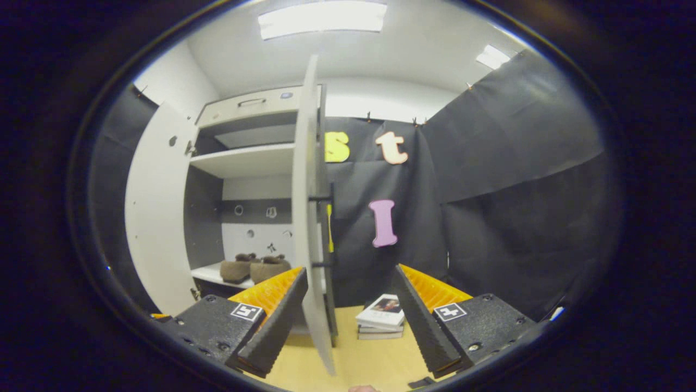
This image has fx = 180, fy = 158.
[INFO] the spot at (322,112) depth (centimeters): 46.9
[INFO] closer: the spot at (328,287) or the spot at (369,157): spot at (328,287)
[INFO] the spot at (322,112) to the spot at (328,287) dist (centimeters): 56.6
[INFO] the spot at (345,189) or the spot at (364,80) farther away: spot at (364,80)
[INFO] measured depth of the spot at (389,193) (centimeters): 100.0
